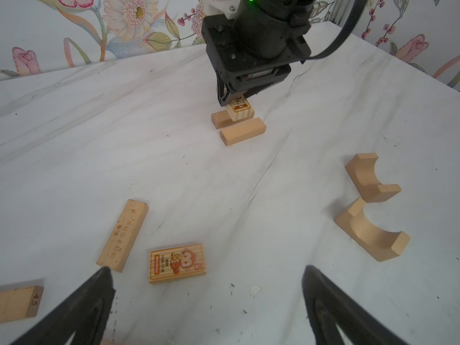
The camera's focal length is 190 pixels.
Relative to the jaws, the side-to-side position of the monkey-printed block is 1.2 in to the left.
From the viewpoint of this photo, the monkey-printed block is 8.2 in away.
